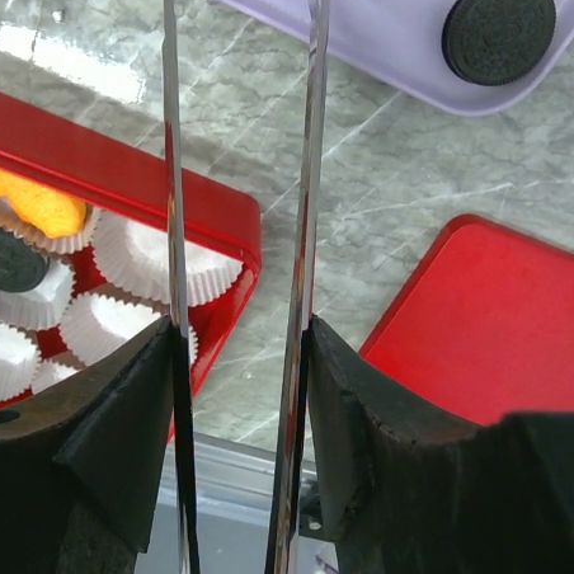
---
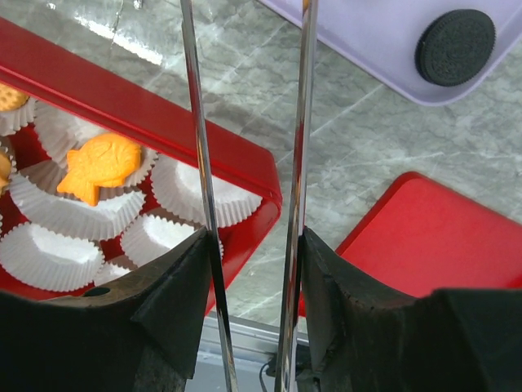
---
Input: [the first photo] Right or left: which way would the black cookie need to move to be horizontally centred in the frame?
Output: Left.
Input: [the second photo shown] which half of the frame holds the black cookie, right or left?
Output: Right.
